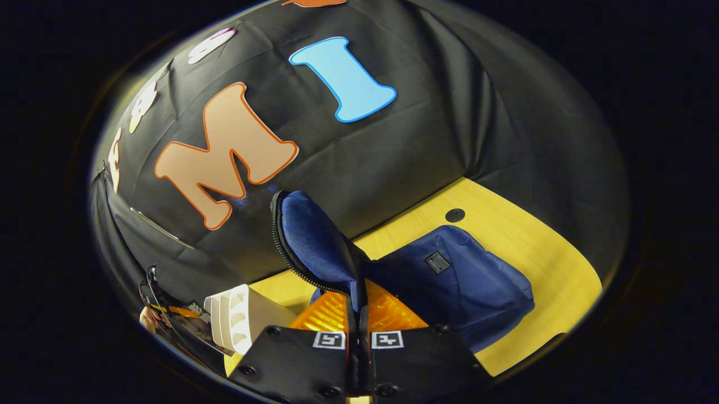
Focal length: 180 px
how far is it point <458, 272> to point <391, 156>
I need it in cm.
About 34.3 centimeters.
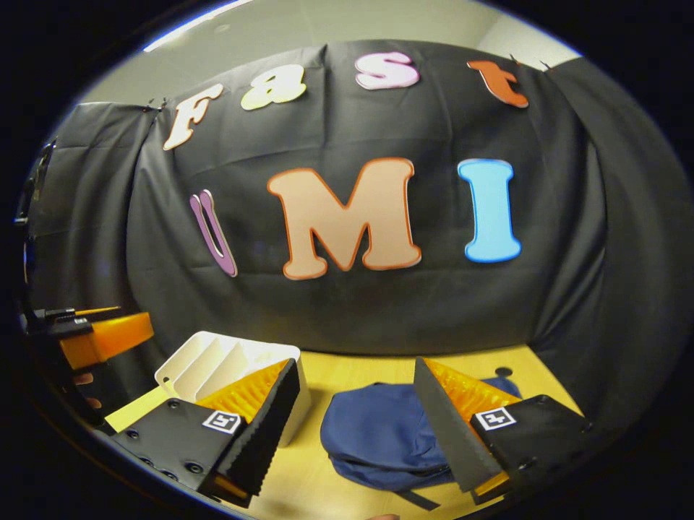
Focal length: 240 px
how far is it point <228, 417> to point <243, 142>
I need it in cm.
About 76.8 centimeters.
